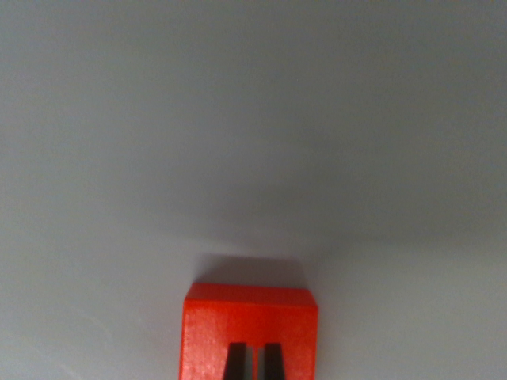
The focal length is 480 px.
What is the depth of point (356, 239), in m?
0.177
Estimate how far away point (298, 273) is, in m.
0.177
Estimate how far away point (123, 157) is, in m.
0.172
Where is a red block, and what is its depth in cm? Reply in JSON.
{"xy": [223, 314], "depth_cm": 15.8}
